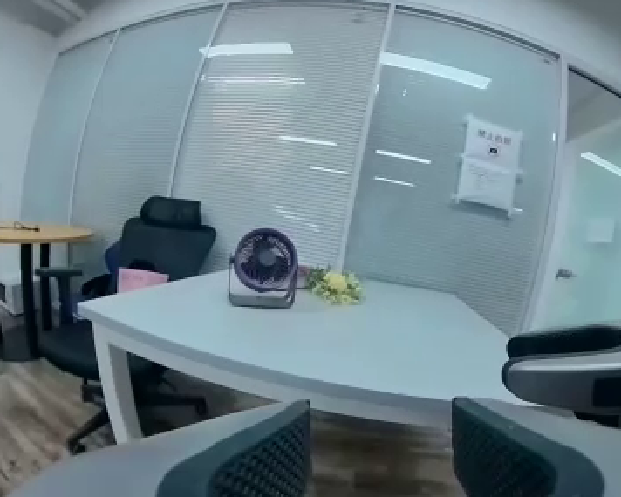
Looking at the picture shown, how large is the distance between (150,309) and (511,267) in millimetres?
1577

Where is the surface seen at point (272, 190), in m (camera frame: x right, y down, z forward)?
(-0.208, -0.313, 1.471)

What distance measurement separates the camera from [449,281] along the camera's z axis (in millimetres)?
1261

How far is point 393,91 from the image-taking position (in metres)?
1.310

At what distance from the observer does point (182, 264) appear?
1363 millimetres

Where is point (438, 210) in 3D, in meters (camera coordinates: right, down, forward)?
(0.661, -0.216, 1.269)

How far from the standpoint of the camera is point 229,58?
1.536 metres

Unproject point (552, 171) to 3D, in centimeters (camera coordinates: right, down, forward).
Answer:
(134.7, -49.7, 109.3)

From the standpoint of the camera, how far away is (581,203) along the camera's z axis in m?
1.186

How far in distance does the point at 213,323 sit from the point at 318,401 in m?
0.271

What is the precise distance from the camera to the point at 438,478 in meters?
0.796

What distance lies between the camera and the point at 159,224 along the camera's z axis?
144.7cm

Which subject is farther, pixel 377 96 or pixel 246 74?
pixel 246 74

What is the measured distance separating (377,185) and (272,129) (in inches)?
26.18

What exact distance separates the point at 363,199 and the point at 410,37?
41.02 inches

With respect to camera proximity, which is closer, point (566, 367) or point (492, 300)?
point (566, 367)

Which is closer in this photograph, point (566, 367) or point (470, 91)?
point (566, 367)

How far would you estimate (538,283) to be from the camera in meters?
1.122

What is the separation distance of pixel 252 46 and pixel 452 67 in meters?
1.212

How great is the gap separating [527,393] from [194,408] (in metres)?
1.550

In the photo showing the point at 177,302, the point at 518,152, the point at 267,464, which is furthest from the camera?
the point at 518,152

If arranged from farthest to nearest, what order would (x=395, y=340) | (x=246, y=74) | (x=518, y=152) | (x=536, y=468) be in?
(x=246, y=74) → (x=518, y=152) → (x=395, y=340) → (x=536, y=468)

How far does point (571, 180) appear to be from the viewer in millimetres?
1191
